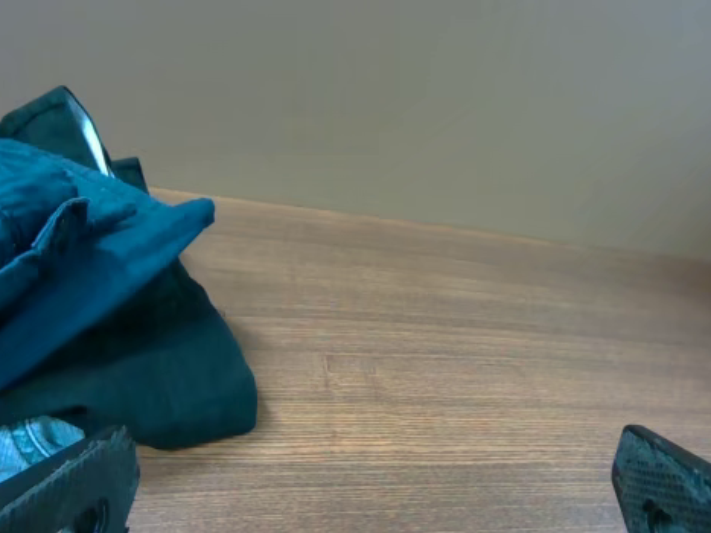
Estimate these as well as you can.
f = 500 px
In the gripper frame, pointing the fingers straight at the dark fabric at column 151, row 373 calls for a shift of 12.4 cm left and 9.3 cm down.
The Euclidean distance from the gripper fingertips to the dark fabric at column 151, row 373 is 21.2 cm.
